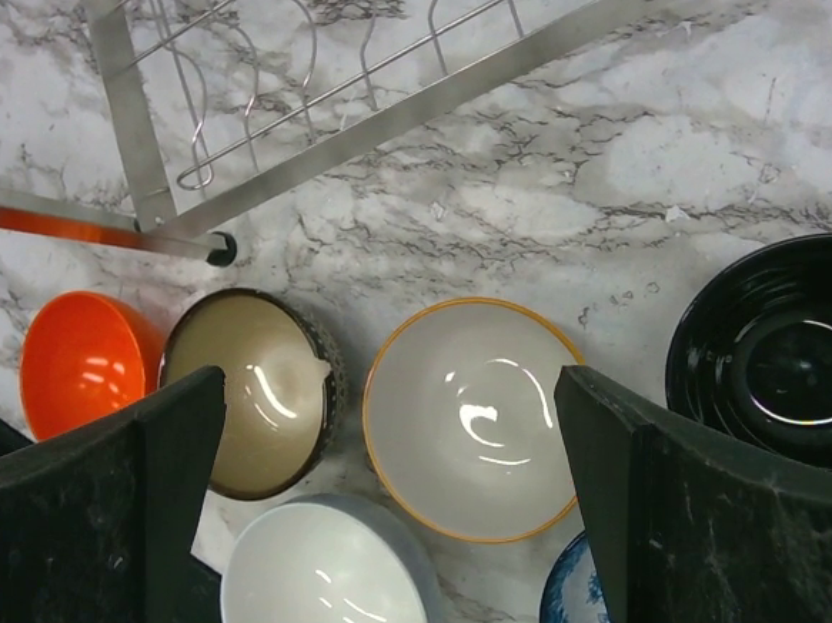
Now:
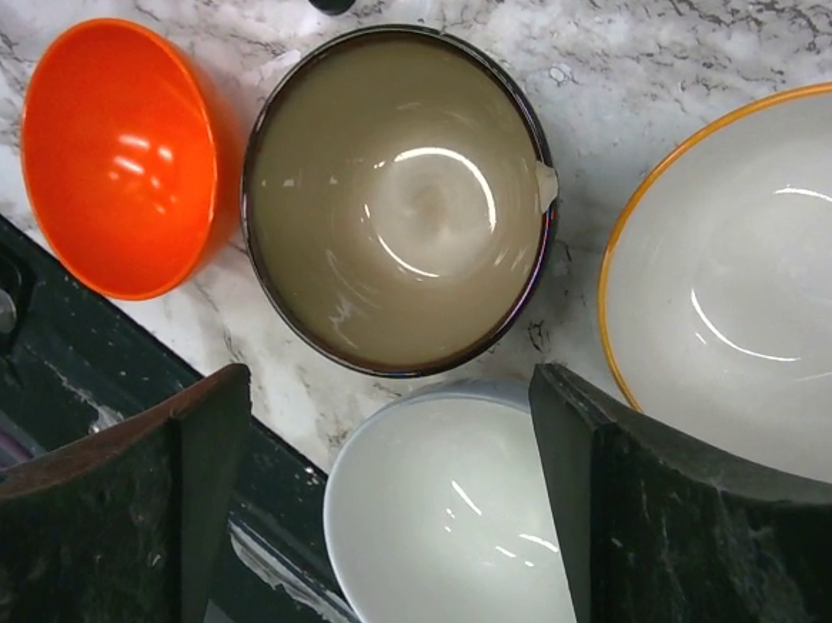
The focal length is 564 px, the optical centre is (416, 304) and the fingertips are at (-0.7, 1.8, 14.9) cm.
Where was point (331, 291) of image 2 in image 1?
[229, 448]
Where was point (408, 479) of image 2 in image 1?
[286, 568]
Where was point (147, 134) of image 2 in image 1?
[106, 357]
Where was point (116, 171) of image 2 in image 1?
[84, 383]
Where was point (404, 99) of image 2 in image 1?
[254, 322]
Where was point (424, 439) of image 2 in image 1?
[295, 539]
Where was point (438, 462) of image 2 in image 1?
[305, 554]
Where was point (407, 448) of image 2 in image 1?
[281, 544]
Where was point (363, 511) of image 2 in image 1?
[250, 589]
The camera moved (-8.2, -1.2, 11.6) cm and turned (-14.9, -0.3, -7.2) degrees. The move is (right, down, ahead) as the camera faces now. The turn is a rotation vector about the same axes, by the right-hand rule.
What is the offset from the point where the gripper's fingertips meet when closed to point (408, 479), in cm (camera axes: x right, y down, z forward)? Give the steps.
In image 1: (286, 568)
Lens distortion: small
With the camera's turn undone = (286, 568) rotated by (14.9, 0.3, 7.2) degrees = (278, 389)
Parallax in x = 278 - 408 = -130 px
Pixels from centre = 278 - 416 = -138 px
Depth = (focal length × move right - pixels from centre × move ahead) / parallax = (564 × (-8.2) - (-138) × 11.6) / (-130) = (-4624.8 - (-1600.8)) / (-130) = -3024 / (-130) = 23.3 cm
Right of the camera = (x - centre x) × depth / focal length = (408 - 416) × 23.3 / 564 = -0.3 cm
Down from the camera = (y - centre y) × depth / focal length = (479 - 304) × 23.3 / 564 = 7.2 cm
Offset = (right, down, depth) - fingertips = (-0.3, 7.2, 23.3) - (-0.7, 1.8, 14.9) = (0.4, 5.4, 8.4) cm
Between the fingers? no
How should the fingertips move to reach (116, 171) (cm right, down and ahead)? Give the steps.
In image 1: (84, 383)
Lens distortion: small, but the shift is too small to rely on once the turn is undone
Depth by eye ≈ 26.7 cm
Right of the camera ≈ -14.4 cm
Down from the camera ≈ -6.4 cm
Offset = (right, down, depth) - fingertips = (-14.4, -6.4, 26.7) - (-0.7, 1.8, 14.9) = (-13.7, -8.2, 11.8) cm
Between the fingers? no
